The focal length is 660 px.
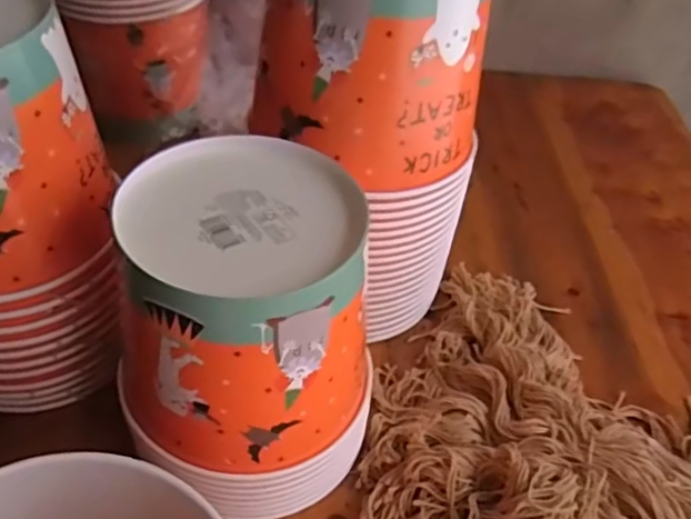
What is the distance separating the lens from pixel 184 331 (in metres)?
0.31

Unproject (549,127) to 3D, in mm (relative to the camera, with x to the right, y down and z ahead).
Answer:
(231, -147, 791)

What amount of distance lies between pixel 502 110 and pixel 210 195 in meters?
0.53

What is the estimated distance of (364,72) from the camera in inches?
15.35

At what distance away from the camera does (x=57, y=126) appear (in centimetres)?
36.7

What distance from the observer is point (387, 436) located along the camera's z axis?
0.45m

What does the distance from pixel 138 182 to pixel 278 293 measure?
0.11 meters

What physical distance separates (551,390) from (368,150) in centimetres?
20.8

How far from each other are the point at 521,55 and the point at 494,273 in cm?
39.3

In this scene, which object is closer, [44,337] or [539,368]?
[44,337]

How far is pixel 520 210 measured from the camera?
2.201 feet

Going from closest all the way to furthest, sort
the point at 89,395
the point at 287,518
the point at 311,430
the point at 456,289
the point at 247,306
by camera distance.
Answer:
1. the point at 247,306
2. the point at 311,430
3. the point at 287,518
4. the point at 89,395
5. the point at 456,289

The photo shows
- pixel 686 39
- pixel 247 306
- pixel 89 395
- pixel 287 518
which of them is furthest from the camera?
pixel 686 39

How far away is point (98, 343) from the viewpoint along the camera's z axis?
1.463ft

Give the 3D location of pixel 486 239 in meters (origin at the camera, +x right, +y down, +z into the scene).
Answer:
(0.131, -0.016, 0.633)

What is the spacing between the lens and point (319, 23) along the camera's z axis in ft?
1.25

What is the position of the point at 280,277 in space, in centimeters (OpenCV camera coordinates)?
(-3.2, 1.0, 31.3)

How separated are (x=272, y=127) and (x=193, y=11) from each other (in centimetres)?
26.8

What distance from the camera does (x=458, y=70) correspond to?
16.14 inches

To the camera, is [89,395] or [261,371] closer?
[261,371]

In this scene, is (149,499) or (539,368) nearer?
(149,499)

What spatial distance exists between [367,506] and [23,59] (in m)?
0.32

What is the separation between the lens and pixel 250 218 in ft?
1.15
